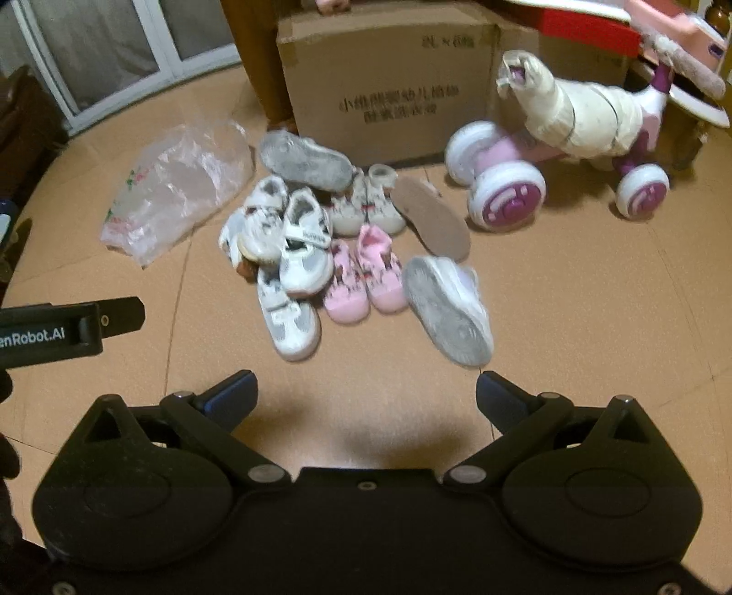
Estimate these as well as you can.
* **the surface at 326,9 depth estimate:** 454 millimetres
* **farther target (the surface at 589,222, the surface at 320,370):** The surface at 589,222
* **the surface at 593,371 depth beyond the surface at 530,83:** 95 millimetres
* **camera depth of the surface at 313,22:** 431 millimetres
